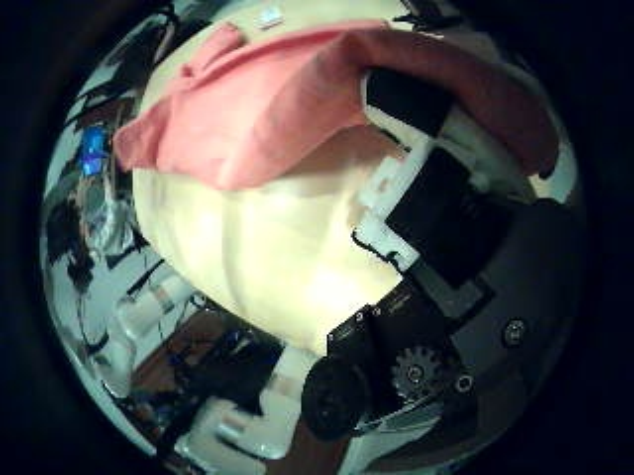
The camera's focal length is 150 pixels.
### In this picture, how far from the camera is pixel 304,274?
216 mm

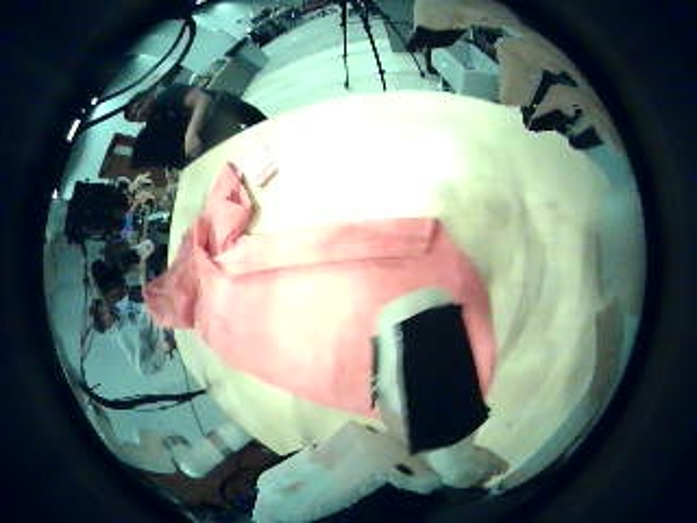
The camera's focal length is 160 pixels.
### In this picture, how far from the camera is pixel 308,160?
186 mm

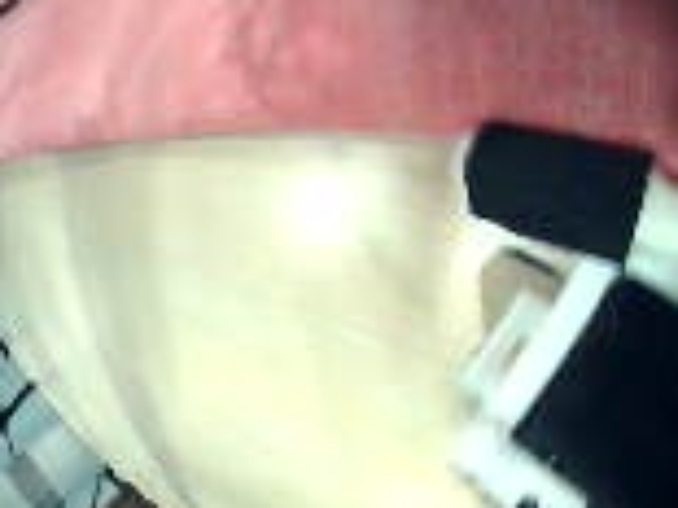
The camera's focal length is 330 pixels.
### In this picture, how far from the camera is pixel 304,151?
73 mm

